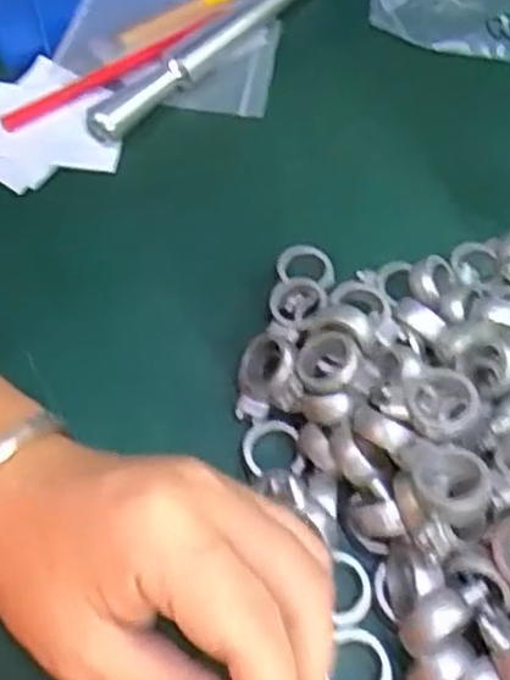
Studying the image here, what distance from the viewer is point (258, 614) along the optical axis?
8.57 inches

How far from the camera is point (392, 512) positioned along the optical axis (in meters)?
0.301

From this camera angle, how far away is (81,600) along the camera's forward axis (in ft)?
0.735

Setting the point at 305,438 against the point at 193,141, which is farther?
the point at 193,141

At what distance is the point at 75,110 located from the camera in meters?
0.421

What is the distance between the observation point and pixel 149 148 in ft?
1.394

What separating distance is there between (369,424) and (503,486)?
5.1 cm

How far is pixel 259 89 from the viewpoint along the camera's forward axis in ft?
1.439

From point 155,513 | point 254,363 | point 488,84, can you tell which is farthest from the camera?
point 488,84

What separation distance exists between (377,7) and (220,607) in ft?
1.214

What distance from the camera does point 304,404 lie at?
12.76 inches

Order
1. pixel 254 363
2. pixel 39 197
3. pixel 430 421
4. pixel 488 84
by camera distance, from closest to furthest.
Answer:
1. pixel 430 421
2. pixel 254 363
3. pixel 39 197
4. pixel 488 84

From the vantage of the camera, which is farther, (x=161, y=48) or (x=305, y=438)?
(x=161, y=48)

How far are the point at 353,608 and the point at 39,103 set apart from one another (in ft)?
0.979

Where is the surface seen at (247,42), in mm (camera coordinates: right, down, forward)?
(-4, -175, 452)

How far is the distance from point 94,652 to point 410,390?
0.145 metres

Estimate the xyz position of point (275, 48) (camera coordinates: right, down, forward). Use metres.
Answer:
(0.012, -0.172, 0.456)

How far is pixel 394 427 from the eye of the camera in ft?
0.995

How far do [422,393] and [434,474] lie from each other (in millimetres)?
30

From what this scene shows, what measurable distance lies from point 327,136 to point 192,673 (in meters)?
0.303

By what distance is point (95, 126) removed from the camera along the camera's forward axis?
0.407m

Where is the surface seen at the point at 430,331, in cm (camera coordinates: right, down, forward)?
(7.3, -0.4, 33.9)
